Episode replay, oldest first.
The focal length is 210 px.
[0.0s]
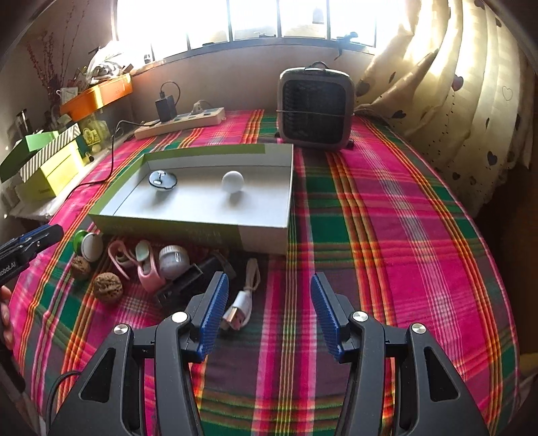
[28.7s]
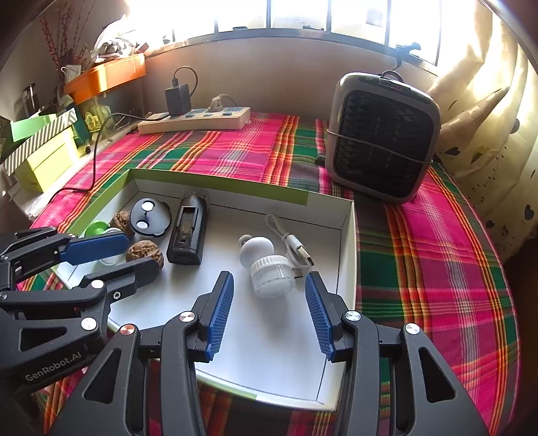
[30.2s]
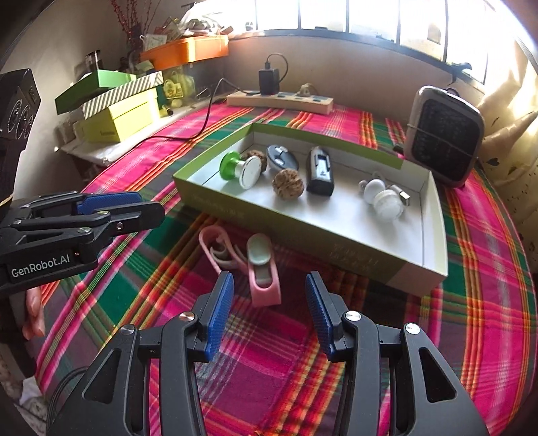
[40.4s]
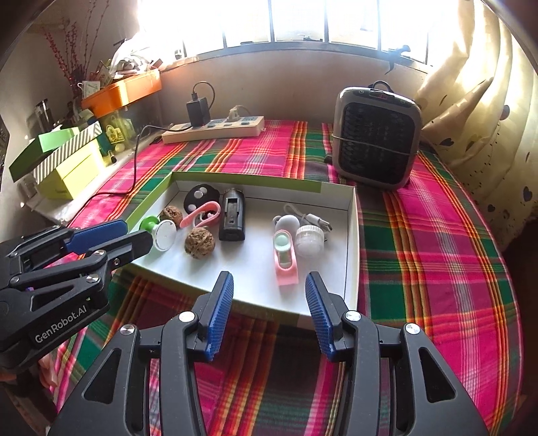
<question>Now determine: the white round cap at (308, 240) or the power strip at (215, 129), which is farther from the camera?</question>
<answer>the power strip</answer>
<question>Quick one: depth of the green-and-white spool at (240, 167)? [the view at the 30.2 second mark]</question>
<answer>19.5 cm</answer>
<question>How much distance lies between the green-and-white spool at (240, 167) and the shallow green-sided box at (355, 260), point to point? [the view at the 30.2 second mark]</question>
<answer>13.4 cm</answer>
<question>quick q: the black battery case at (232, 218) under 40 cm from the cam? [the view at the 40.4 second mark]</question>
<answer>yes</answer>
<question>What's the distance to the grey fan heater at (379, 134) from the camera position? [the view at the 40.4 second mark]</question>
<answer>20.9 cm</answer>
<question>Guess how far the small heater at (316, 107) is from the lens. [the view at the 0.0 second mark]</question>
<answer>26.0 cm</answer>
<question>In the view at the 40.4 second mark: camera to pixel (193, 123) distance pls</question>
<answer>43.0 cm</answer>
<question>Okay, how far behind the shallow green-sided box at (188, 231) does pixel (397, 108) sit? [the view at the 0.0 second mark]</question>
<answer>22.8 cm</answer>
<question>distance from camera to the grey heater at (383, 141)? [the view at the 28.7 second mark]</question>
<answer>16.5 cm</answer>
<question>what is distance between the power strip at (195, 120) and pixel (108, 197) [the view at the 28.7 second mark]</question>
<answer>24.4 cm</answer>
